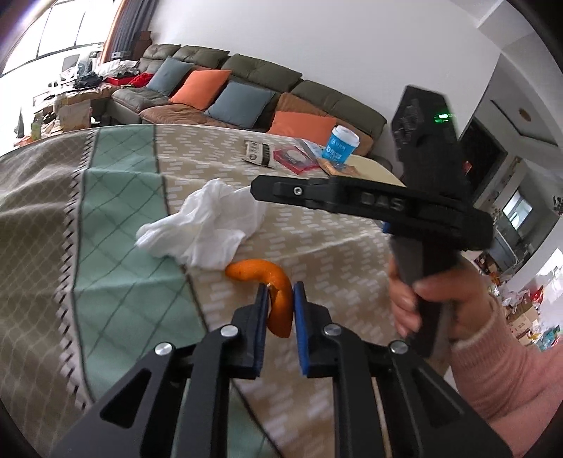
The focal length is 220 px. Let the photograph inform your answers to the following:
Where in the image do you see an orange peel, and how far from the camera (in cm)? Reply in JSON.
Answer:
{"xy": [270, 281], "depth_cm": 11.9}

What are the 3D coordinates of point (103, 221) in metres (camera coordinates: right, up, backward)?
(-0.126, 0.008, -0.114)

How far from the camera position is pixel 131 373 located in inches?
1.92

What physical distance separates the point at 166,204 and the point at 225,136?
6.12 inches

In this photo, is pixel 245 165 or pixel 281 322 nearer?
pixel 281 322

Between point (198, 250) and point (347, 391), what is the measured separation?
120mm

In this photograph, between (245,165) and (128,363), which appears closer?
(128,363)

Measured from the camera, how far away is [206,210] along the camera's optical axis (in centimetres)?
16.2

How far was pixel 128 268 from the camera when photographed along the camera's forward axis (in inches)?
4.23

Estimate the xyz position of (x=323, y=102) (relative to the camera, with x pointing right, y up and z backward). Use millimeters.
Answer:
(277, 896, -1269)

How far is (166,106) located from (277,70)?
851 mm

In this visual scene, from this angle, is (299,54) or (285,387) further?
(299,54)

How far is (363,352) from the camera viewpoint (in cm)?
6.5

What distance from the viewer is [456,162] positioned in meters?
0.093

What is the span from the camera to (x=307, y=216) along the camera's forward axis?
239 mm

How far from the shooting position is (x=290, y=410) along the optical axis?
95 millimetres

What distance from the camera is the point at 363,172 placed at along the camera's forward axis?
18.37 inches

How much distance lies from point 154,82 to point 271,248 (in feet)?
6.998
